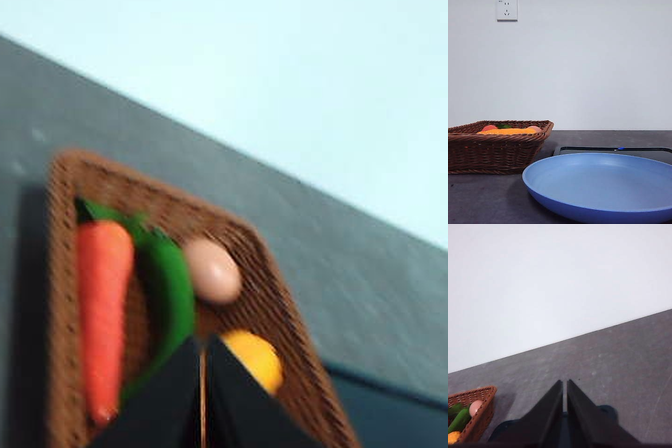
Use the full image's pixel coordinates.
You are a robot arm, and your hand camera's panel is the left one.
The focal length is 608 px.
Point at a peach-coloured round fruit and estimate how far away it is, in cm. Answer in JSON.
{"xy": [214, 270], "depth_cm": 46.6}
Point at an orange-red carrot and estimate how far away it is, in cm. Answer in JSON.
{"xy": [102, 306], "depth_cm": 36.5}
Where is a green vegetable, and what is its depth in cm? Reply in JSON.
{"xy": [168, 292], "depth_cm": 41.6}
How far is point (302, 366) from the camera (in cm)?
41.0
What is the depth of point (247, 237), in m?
0.516
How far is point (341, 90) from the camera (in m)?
0.848
